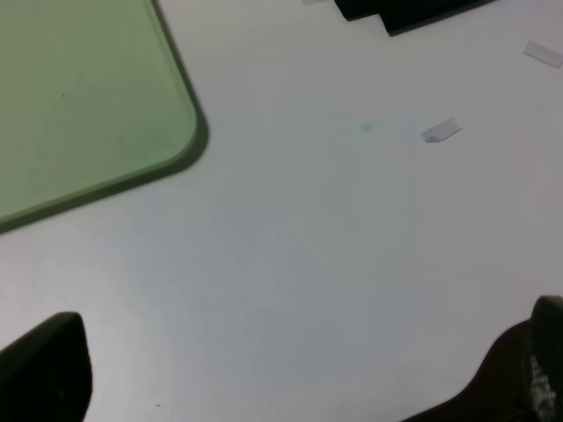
Can you see whether the spot at x=163, y=349 or the black short sleeve at x=413, y=13 is farther from the camera? Answer: black short sleeve at x=413, y=13
Tell me: the spot at x=405, y=301 or the light-green tray at x=80, y=98, which is nearer the camera? Answer: spot at x=405, y=301
Is the spot at x=485, y=296 set back farther from the camera than the spot at x=345, y=112? Answer: No
Depth reading at the spot at x=363, y=179? In mm, please. Roughly is fine. Leave out the unit. Answer: 375
